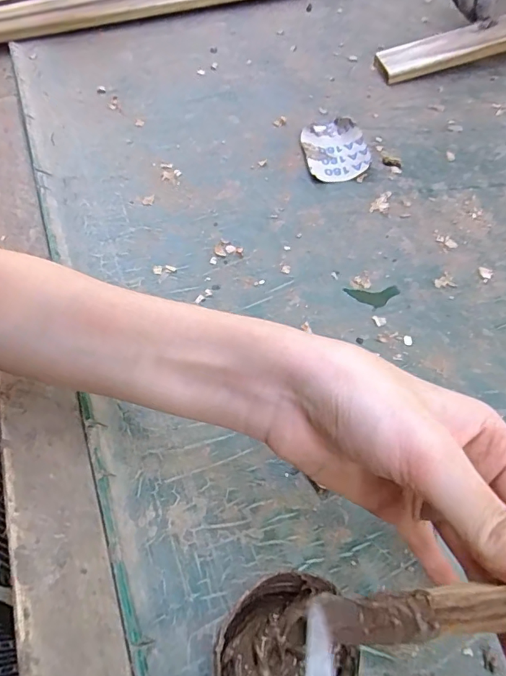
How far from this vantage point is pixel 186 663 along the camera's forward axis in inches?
8.18

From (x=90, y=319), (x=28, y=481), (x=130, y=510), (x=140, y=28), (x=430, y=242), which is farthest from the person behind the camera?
(x=140, y=28)

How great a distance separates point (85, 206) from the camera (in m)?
0.415

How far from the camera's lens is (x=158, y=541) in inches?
9.40

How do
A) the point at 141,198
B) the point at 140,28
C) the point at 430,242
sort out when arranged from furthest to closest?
the point at 140,28 → the point at 141,198 → the point at 430,242

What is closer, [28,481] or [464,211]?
[28,481]

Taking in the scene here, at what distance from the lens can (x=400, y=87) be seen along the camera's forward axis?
0.521m

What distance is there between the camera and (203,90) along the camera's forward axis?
550 mm

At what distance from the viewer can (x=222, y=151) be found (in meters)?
0.473

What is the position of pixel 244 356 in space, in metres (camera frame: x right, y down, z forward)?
(-0.003, 0.007, 0.184)

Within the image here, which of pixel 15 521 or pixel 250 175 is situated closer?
pixel 15 521

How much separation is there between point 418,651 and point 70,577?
0.558 feet

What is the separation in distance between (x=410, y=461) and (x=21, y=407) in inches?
9.96

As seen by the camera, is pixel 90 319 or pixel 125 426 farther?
pixel 125 426

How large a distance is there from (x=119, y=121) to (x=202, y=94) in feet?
0.345

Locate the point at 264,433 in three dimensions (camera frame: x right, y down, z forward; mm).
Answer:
(5, 37, 182)

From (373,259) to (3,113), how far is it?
1.577 feet

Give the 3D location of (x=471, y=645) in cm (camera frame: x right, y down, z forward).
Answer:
(9.9, 13.8, 21.6)

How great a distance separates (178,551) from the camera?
23.7cm

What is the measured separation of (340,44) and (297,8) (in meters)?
0.155

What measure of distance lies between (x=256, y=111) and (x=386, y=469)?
477mm

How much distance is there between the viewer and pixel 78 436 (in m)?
0.291

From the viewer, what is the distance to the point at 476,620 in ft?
0.432
